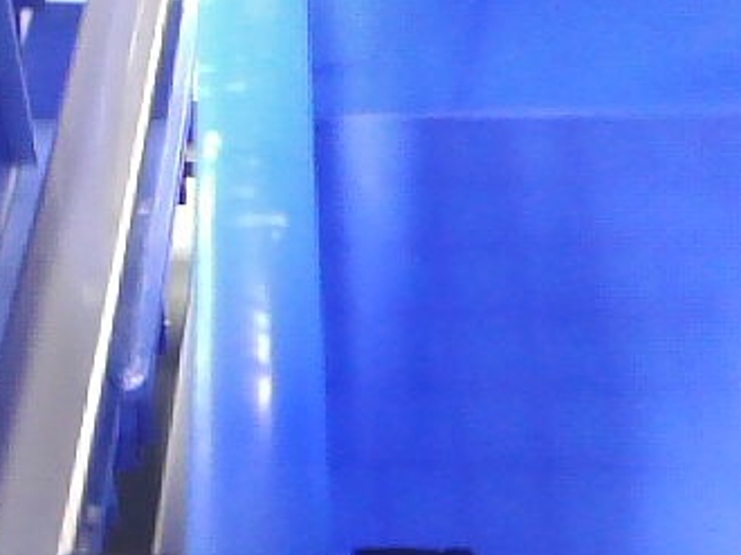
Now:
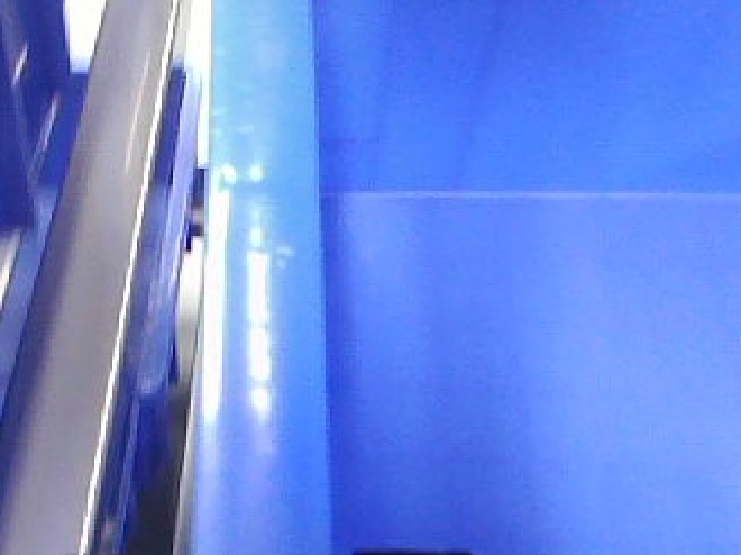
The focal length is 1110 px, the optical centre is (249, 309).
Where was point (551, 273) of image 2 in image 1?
[600, 518]
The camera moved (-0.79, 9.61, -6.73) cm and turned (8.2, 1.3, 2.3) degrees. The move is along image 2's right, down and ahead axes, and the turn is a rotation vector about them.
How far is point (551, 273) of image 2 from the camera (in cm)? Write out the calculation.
Same point in image 1: (600, 518)
Lens distortion: small
With the camera's turn undone = (600, 518) rotated by (-8.2, -1.3, -2.3) degrees = (597, 672)
Disparity in y = 672 − 273 = 399 px
Pixels from centre = 672 − 309 = 363 px
Depth = (focal length × move down − pixels from centre × move ahead) ÷ disparity = (1110 × 9.61 − 363 × (-6.73)) ÷ 399 = (10667.1 − (-2442.99)) ÷ 399 = 13110.09 ÷ 399 = 32.9 cm
